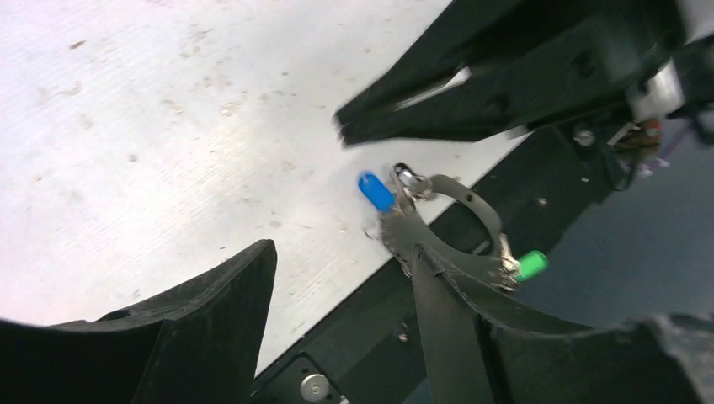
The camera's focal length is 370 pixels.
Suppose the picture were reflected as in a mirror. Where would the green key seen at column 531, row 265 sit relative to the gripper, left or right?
left

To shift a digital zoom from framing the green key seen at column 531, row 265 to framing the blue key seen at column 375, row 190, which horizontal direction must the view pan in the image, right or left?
left

